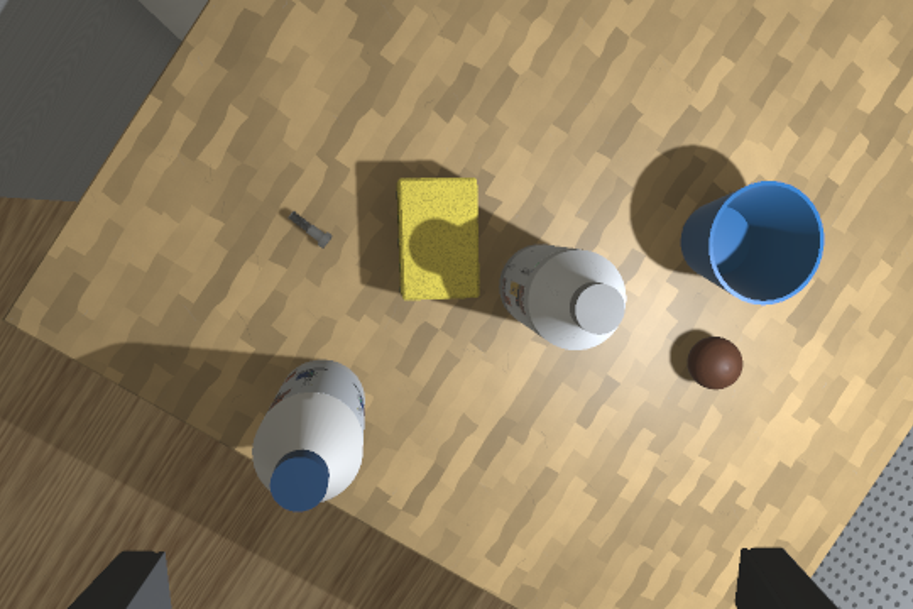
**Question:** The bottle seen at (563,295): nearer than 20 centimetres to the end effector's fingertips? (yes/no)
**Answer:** No.

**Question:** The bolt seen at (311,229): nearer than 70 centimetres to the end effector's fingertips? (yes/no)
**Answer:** Yes.

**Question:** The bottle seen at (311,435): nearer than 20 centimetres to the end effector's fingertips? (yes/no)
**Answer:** No.

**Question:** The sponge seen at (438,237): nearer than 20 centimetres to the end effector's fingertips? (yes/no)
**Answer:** No.

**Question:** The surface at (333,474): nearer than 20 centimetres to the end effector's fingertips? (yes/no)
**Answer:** No.

